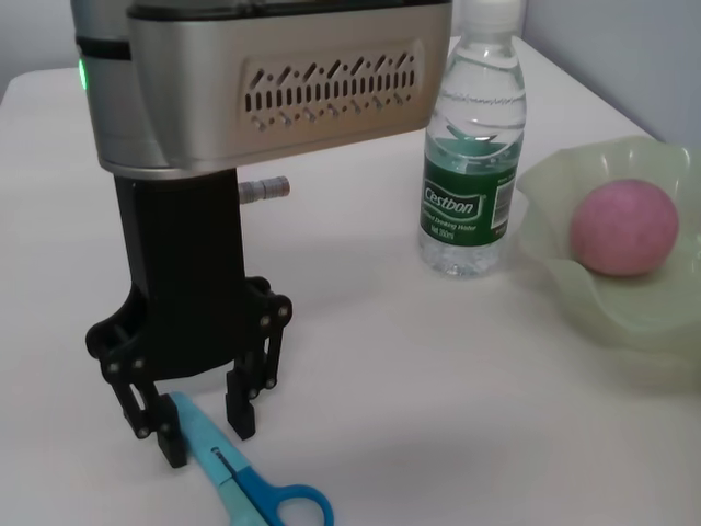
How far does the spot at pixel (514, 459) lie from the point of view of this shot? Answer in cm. 33.8 centimetres
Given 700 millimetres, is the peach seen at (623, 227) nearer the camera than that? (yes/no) Yes
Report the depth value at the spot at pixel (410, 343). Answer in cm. 40.4 centimetres
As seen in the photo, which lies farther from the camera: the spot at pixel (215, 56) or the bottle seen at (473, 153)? The bottle seen at (473, 153)
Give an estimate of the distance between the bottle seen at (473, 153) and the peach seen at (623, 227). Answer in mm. 111 millimetres
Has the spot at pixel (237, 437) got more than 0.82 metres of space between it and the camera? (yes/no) No
